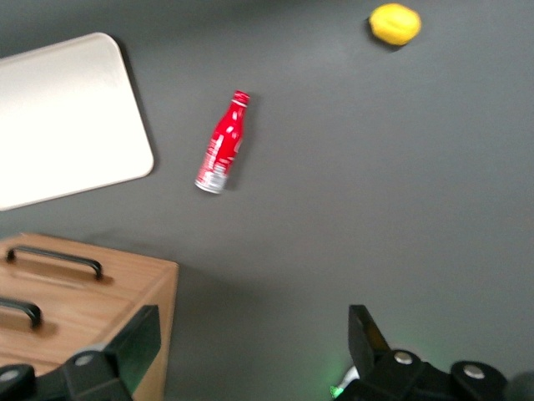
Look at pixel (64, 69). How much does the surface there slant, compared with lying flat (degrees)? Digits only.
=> 0
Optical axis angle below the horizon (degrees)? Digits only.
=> 77
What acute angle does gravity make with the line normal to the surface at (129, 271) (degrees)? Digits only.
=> 89
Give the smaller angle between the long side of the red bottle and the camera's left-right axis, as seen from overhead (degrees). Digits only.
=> 66
